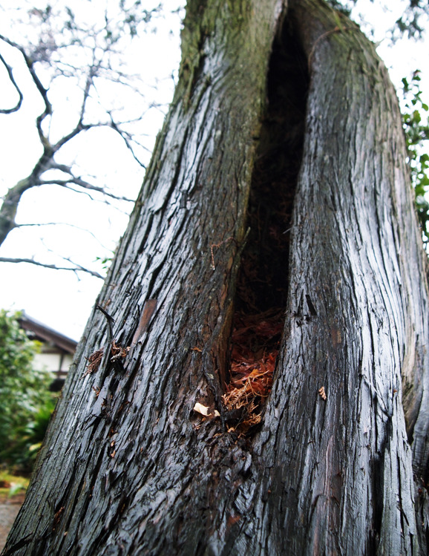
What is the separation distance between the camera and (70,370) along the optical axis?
6.16 ft

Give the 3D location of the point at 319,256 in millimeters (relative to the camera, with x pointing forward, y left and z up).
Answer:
(1823, -441, 89)

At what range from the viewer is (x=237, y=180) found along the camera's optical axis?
7.18 ft

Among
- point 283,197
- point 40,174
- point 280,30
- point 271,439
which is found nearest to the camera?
point 271,439

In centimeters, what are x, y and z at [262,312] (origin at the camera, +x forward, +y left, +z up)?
(221, -24, -18)

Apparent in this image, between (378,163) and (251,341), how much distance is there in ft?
4.16

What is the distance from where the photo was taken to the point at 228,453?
1.25 meters

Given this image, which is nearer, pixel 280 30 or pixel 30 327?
pixel 280 30

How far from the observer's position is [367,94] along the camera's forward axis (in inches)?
107

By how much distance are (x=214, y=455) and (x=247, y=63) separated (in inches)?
93.0

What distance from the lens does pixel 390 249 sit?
2.07m

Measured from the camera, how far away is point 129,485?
122 cm

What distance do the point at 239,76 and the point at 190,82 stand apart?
0.31 meters

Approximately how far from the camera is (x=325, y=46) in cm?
301

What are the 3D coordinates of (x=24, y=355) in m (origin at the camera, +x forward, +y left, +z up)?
(9.68, 4.11, -1.69)

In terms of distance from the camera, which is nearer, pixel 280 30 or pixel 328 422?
pixel 328 422

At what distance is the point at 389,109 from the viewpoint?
111 inches

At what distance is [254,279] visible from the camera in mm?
2366

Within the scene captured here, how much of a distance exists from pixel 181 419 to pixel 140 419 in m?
0.13

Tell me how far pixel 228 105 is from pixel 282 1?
4.71ft

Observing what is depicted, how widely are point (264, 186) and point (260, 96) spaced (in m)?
0.52

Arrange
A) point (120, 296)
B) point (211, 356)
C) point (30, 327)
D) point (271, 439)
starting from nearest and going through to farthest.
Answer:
point (271, 439) → point (211, 356) → point (120, 296) → point (30, 327)

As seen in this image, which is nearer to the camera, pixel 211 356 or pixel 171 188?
pixel 211 356
